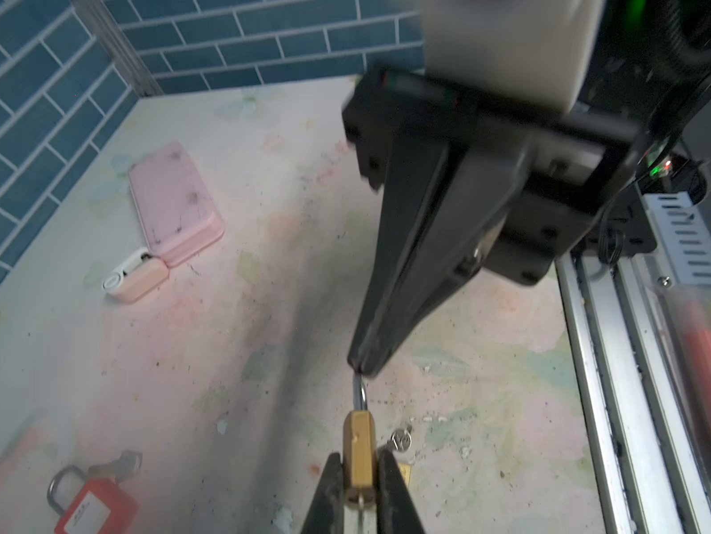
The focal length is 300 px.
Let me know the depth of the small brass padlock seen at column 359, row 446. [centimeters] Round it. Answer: 8
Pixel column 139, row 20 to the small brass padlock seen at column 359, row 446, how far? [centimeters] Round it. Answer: 80
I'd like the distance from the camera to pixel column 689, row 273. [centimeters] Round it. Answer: 27
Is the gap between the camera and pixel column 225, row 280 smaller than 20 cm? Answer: no
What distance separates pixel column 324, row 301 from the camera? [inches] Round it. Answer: 13
